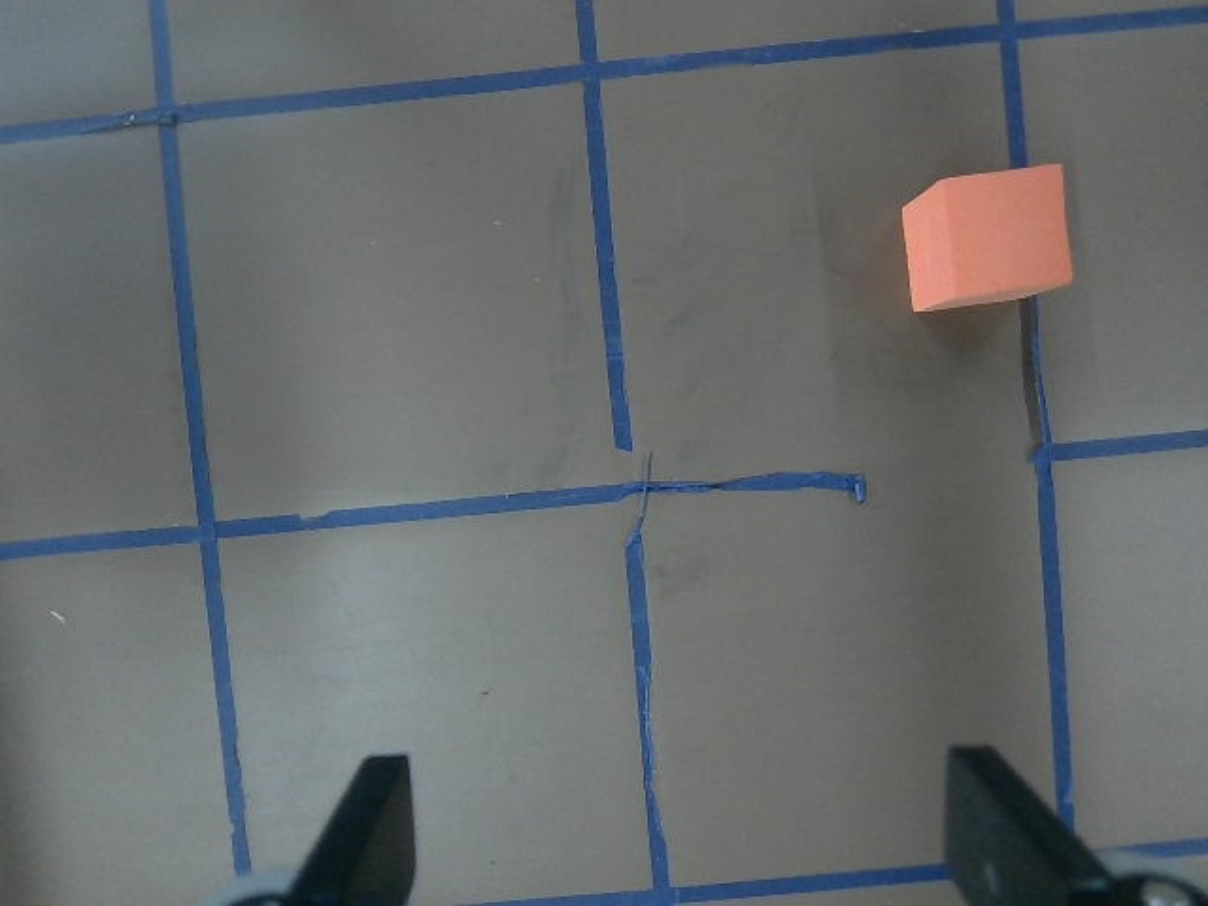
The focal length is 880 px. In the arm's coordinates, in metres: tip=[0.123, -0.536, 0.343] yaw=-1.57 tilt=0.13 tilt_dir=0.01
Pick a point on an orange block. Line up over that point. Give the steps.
Orange block: at (988, 236)
Going straight down, the gripper lands at: (636, 572)
Offset right in the image ≈ 0.177 m
Offset up in the image ≈ 0.172 m
Image right, in the arm's axes = (cos(yaw), sin(yaw)) = (cos(-1.57), sin(-1.57)) = (0.001, -1.000)
Image up, in the arm's axes = (-sin(yaw), cos(yaw)) = (1.000, 0.001)
Move = offset right · image right + offset up · image up = 0.177 · (0.001, -1.000) + 0.172 · (1.000, 0.001) = (0.172, -0.177) m
New position = tip + move = (0.123, -0.536) + (0.172, -0.177) = (0.295, -0.713) m
Distance to move = √(0.172² + (-0.177)²) = 0.247 m
Lined up before the move (within 0.02 m)? 0.247 ≥ 0.02, so no
